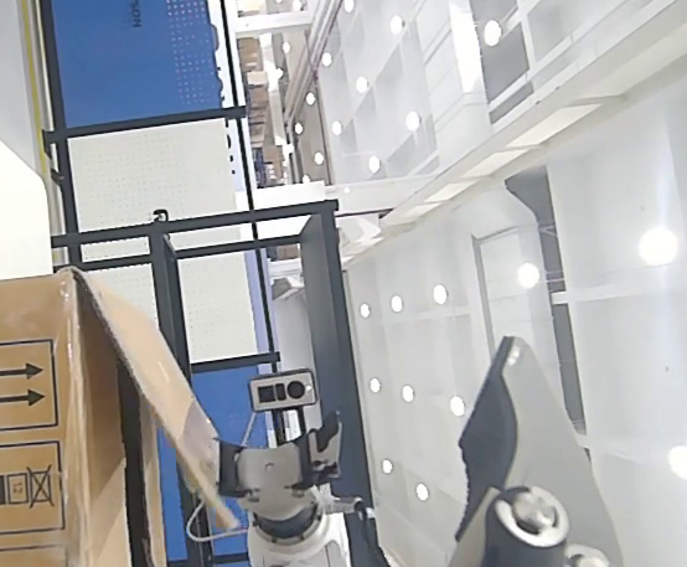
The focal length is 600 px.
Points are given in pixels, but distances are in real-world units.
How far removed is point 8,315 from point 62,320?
0.020 meters

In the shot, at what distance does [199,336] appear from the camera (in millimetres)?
3146

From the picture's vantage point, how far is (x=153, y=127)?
313.7 centimetres

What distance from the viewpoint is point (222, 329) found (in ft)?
10.437

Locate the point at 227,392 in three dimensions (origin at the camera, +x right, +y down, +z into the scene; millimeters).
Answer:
(-620, 593, 3167)

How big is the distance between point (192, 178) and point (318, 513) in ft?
9.489

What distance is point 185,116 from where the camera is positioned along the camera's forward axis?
10.429 ft

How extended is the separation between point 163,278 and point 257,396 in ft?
2.007

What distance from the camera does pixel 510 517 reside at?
0.268ft

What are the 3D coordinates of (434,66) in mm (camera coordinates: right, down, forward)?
(926, -2261, 6638)

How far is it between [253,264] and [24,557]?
3.107 metres

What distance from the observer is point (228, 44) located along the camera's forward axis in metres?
3.256

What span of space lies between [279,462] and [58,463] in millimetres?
321

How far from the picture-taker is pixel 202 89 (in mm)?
3203

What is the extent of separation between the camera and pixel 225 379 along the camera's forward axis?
3.165 m

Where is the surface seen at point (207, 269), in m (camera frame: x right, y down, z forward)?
(-0.728, -0.077, 3.170)

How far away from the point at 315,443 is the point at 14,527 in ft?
1.023

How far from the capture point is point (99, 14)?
10.090ft
